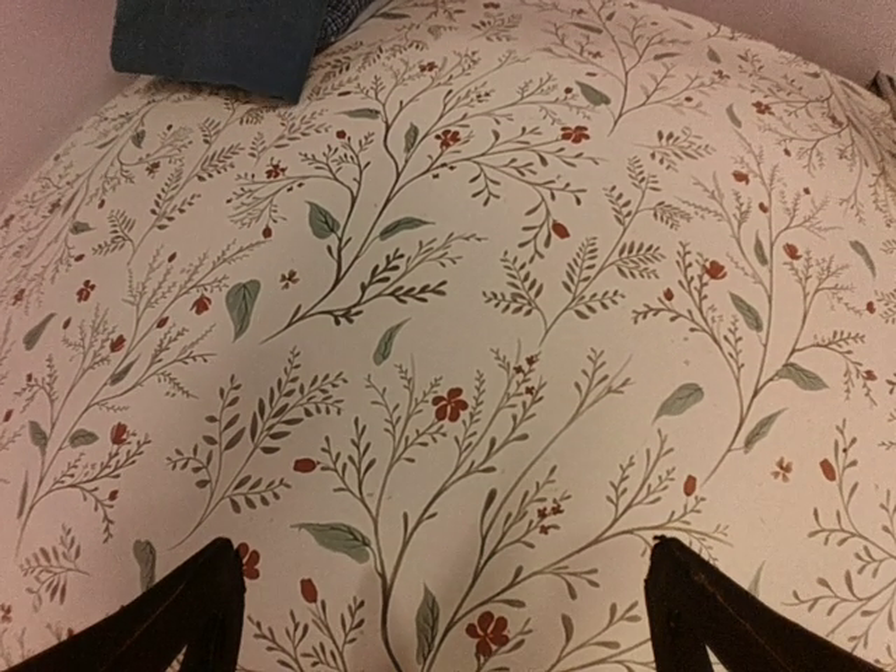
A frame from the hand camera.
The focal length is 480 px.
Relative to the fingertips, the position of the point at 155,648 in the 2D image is lower.
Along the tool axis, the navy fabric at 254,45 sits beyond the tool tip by 0.30 m.
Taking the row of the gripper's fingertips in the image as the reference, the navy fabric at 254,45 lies above it.
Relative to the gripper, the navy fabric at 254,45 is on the left.
